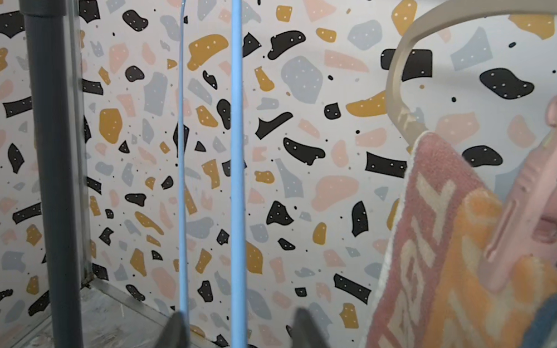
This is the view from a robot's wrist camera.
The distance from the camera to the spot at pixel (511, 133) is 44.0 cm.
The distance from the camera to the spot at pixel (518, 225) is 16.0 cm.
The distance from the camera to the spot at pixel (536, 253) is 16.3 cm.
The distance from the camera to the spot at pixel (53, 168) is 24.1 cm.
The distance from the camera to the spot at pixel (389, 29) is 44.0 cm.
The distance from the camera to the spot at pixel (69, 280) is 28.0 cm.
